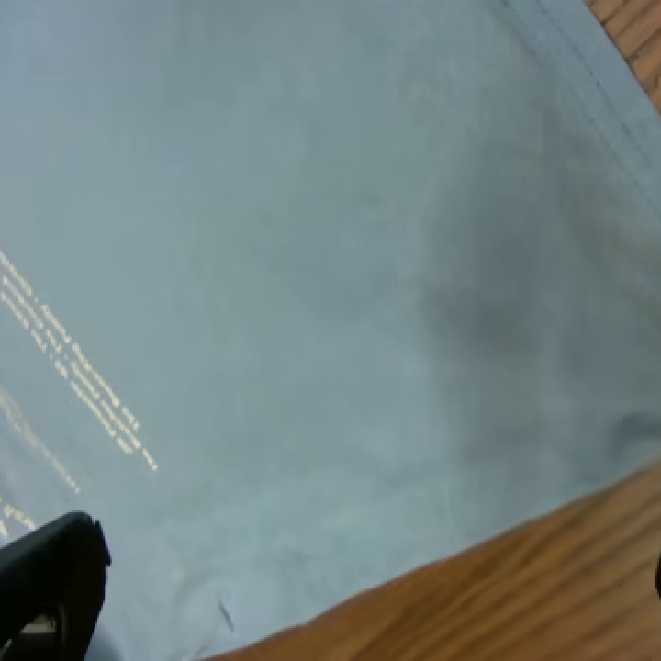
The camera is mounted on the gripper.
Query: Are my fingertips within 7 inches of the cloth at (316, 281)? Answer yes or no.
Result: Yes.
